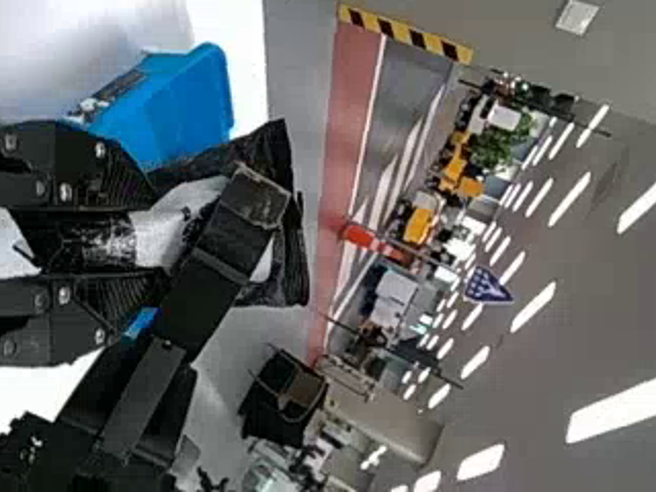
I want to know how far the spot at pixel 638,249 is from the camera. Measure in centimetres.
It's about 424 centimetres away.
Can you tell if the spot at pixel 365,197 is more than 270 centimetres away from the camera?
Yes.
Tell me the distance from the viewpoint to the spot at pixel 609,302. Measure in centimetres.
I'd say 420 centimetres.
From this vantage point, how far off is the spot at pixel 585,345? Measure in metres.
It's roughly 4.19 metres from the lens.
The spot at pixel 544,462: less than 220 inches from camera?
Yes.
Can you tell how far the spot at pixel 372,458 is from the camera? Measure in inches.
282 inches or so.
